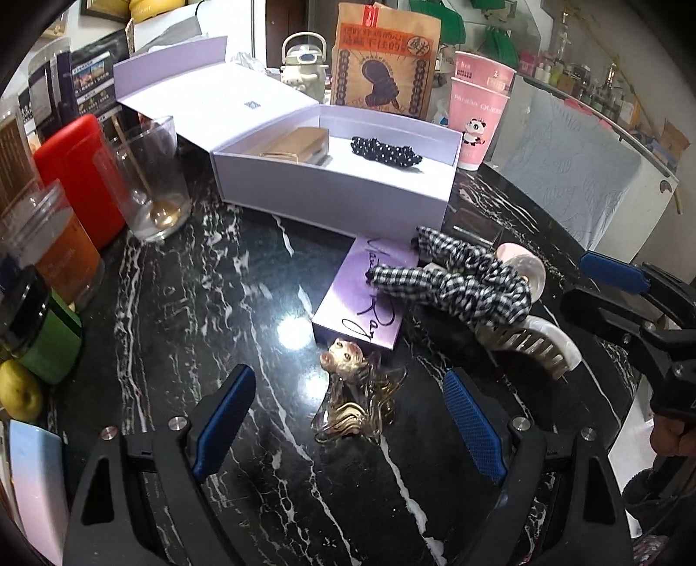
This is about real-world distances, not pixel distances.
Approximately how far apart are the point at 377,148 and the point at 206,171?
0.235 m

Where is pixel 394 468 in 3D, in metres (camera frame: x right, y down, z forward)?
(0.025, 0.092, 0.118)

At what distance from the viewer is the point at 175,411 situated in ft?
0.414

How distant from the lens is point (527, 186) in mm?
664

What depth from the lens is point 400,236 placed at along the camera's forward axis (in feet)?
0.667

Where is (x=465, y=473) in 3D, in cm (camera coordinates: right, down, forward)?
(6.6, 10.0, 11.4)

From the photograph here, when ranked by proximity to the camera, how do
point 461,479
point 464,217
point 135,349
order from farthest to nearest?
point 464,217
point 135,349
point 461,479

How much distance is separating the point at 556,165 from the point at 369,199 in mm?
812

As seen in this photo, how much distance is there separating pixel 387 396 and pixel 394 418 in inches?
0.94

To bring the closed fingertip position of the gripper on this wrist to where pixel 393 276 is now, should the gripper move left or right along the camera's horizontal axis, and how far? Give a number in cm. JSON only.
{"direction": "right", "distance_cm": 2.6}

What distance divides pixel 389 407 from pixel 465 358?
6.7 cm

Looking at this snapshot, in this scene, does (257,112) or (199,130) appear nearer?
(199,130)

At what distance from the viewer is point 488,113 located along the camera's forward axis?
10.09 inches

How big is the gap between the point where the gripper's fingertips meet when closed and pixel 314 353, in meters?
0.034

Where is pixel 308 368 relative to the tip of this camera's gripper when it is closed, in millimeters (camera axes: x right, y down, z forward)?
(-23, 9, 21)

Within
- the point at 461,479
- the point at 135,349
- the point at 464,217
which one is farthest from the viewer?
the point at 464,217

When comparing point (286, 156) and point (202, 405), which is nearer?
point (202, 405)

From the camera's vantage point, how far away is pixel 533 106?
549 millimetres

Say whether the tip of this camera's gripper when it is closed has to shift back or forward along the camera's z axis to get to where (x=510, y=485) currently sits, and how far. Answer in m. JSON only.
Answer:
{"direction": "back", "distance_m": 0.087}

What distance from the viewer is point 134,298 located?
173mm

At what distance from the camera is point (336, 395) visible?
11.9cm

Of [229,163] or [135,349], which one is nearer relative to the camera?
[135,349]

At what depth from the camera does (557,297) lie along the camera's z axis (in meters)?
0.196

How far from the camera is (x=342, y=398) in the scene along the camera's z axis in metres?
0.119

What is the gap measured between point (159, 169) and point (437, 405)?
0.912ft

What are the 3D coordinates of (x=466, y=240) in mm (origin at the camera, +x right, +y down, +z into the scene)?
(91, -42, 188)

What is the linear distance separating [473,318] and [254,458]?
0.138 metres
